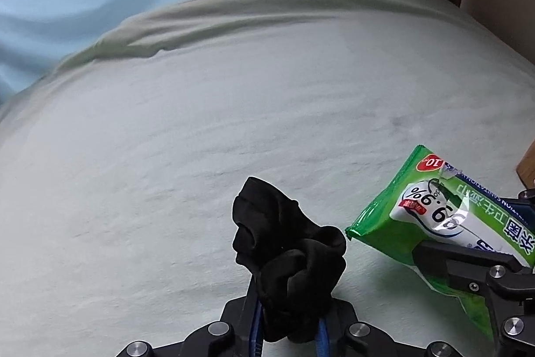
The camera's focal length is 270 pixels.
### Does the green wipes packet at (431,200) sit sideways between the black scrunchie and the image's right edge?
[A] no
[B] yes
B

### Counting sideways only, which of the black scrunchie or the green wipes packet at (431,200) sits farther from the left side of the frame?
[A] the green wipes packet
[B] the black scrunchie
A

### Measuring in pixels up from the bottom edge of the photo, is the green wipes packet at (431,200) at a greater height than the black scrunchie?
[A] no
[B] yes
B

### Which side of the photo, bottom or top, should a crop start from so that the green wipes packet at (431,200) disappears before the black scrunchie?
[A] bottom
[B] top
B

